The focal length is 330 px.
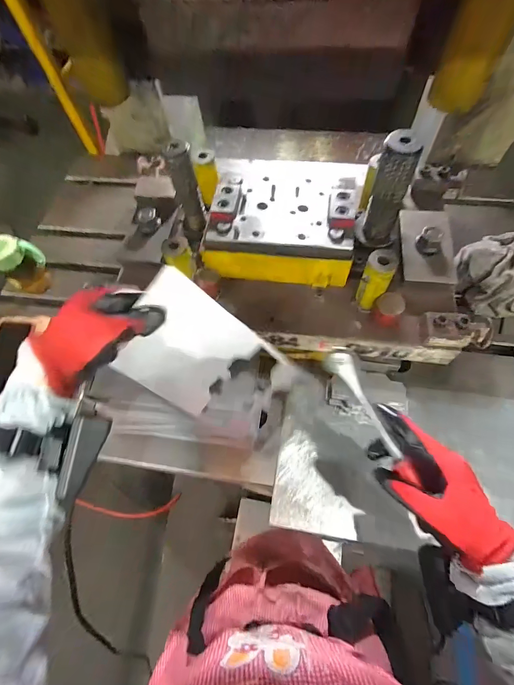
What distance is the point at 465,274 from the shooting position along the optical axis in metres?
0.657

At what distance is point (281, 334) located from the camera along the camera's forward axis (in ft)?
1.766

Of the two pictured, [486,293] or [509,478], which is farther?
[486,293]

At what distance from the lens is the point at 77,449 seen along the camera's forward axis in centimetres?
28.9

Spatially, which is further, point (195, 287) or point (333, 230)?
point (333, 230)

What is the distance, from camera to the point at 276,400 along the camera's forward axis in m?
0.603

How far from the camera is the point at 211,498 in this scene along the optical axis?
4.736 feet

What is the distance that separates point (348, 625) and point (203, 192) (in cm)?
67.3

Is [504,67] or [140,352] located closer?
[140,352]

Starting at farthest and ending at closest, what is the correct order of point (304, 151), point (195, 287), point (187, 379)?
1. point (304, 151)
2. point (187, 379)
3. point (195, 287)

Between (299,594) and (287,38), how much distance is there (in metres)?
0.580

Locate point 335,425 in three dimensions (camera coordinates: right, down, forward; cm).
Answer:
(13.6, 14.5, 57.9)

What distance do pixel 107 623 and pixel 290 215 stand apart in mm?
1661

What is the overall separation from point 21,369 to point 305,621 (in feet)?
1.329

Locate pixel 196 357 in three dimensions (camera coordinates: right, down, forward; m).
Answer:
(-0.067, 0.017, 0.375)

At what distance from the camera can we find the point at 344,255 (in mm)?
496

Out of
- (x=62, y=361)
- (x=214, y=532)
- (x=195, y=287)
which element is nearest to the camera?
(x=62, y=361)

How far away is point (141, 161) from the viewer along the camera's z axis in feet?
2.254

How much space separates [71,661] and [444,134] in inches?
77.17

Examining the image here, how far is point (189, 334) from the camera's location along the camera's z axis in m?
0.362

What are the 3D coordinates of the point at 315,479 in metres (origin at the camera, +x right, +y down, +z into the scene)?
(0.096, 0.228, 0.554)

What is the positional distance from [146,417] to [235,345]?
11.36 inches

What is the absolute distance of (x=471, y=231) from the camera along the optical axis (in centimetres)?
85.4
